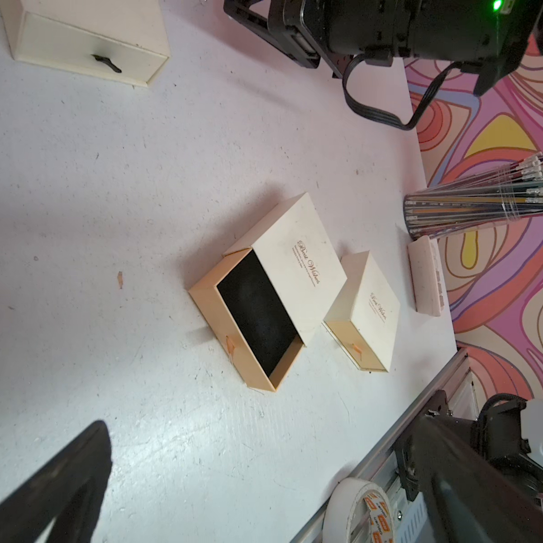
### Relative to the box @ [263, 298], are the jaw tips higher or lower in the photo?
lower

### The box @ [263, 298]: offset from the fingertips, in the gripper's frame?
right: 0.4 centimetres / down: 3.9 centimetres / forward: 13.7 centimetres

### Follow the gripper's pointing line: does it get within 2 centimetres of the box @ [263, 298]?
no

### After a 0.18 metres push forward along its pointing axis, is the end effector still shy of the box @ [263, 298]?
no

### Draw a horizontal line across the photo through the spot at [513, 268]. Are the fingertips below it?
yes

